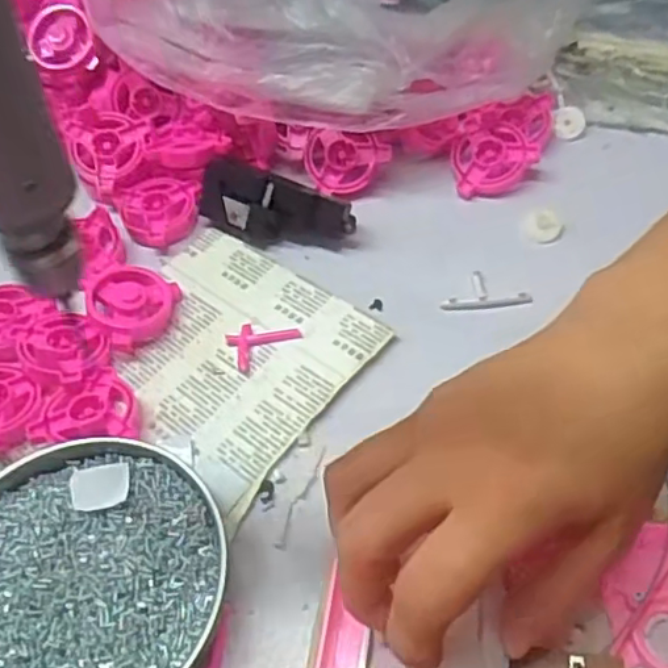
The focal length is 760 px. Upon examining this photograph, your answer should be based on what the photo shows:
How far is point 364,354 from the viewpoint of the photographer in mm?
416

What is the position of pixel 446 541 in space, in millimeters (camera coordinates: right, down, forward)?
(34, 63, 233)

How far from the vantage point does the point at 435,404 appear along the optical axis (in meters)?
0.273

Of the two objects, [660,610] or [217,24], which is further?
[217,24]

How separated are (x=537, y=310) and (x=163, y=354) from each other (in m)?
0.212

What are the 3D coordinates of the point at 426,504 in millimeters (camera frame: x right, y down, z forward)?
(30, 55, 245)

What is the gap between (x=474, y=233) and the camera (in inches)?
18.46

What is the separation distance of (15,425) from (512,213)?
0.313 metres

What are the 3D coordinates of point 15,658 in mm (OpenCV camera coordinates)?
(-136, 138, 324)

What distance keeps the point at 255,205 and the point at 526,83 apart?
7.63 inches

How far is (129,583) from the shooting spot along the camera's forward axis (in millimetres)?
343

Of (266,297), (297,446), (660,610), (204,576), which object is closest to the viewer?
(660,610)

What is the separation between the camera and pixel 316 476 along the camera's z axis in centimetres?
37.9

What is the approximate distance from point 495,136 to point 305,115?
12.3cm

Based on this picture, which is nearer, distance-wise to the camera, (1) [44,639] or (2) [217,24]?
(1) [44,639]

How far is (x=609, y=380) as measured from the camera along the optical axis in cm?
25.2

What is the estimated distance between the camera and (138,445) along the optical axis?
1.224 ft

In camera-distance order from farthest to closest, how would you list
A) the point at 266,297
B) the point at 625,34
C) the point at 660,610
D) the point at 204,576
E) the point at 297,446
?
the point at 625,34, the point at 266,297, the point at 297,446, the point at 204,576, the point at 660,610

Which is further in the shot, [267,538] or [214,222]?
[214,222]

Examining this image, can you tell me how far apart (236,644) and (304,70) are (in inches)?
12.58

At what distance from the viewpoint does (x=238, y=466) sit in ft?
1.264

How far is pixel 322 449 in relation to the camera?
0.389 meters

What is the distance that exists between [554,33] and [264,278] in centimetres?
26.4
